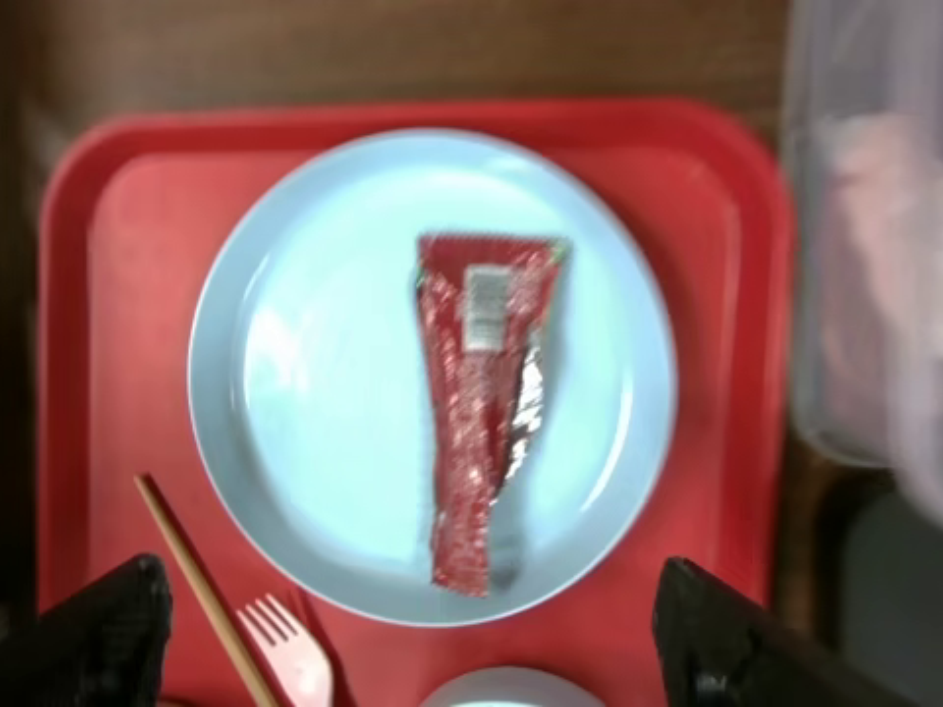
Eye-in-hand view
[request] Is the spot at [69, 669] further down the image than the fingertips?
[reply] Yes.
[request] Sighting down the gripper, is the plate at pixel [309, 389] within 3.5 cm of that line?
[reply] no
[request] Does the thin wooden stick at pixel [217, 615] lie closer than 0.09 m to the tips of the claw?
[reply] no
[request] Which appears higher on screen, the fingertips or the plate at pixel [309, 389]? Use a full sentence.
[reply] In the frame, the plate at pixel [309, 389] appears higher than the fingertips.
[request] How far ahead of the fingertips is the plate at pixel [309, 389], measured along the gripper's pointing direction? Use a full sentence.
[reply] Looking down the gripper's axis, the fingertips are behind the plate at pixel [309, 389] by 0.162 m.
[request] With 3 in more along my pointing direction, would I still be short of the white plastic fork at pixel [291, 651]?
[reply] yes
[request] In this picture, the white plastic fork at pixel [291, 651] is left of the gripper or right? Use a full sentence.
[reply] Relative to my fingers, the white plastic fork at pixel [291, 651] is on my left.
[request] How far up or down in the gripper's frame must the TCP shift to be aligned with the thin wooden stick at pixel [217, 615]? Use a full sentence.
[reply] The up/down move of the end effector in its own frame that lines it up with the thin wooden stick at pixel [217, 615] is 0.150 m down.
